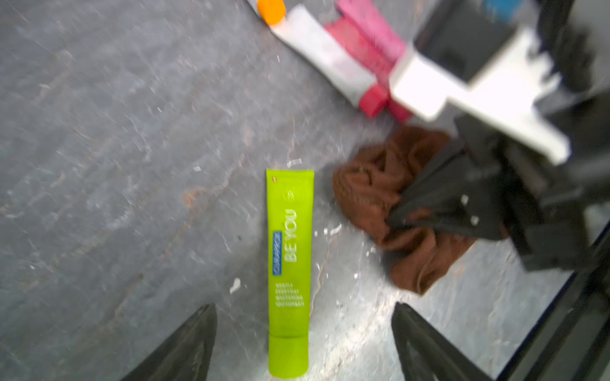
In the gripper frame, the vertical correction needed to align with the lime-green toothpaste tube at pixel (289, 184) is 0.5 centimetres up.
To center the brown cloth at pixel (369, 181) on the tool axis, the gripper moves 6.0 centimetres to the right and 0.9 centimetres up.
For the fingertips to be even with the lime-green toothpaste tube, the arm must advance 11.6 centimetres.
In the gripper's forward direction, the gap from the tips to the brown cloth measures 11.3 centimetres.
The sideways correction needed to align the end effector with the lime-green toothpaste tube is 1.3 centimetres to the left.
